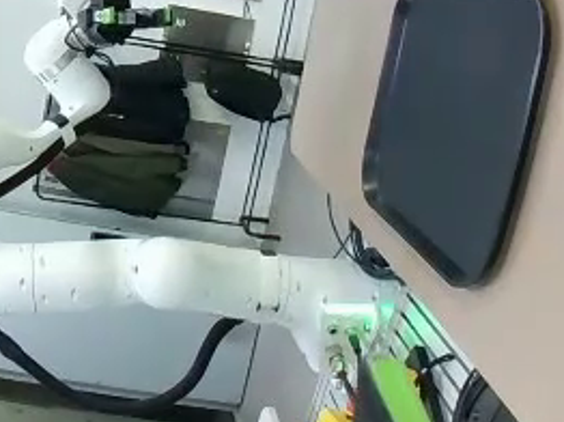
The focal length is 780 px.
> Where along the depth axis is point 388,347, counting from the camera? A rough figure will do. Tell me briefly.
The estimated depth of point 388,347 from the camera is 115 centimeters.
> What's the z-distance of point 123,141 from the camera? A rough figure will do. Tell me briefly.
Point 123,141 has a depth from the camera of 413 centimeters.
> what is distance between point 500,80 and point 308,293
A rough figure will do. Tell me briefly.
The distance separating point 500,80 and point 308,293 is roughly 59 centimeters.
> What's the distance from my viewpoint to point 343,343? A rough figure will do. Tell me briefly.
Along the camera's viewing axis, point 343,343 is 117 centimeters out.
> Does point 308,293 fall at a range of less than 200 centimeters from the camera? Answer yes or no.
Yes
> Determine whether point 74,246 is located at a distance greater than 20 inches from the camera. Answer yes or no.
Yes
